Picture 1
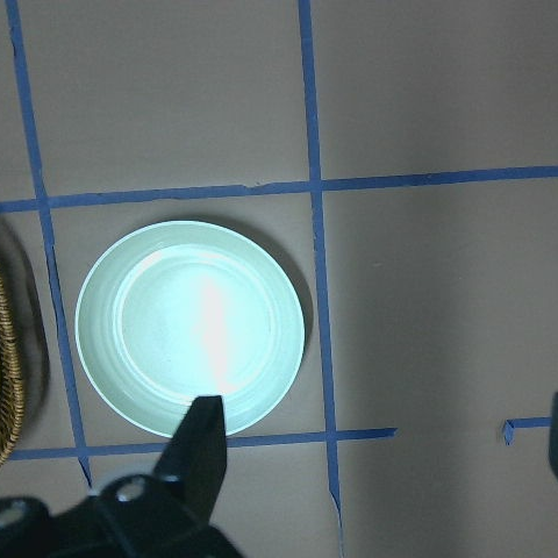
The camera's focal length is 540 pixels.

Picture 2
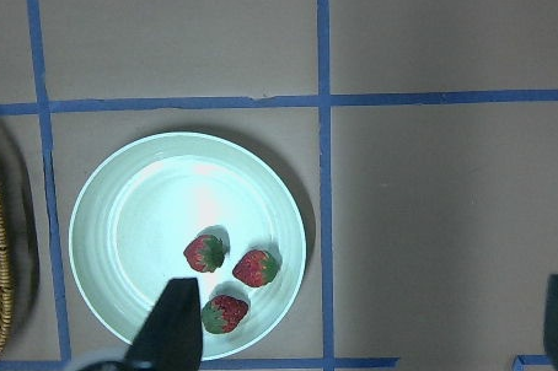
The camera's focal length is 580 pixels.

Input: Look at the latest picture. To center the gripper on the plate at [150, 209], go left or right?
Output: left
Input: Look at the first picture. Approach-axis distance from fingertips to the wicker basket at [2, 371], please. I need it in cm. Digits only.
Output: 29.5
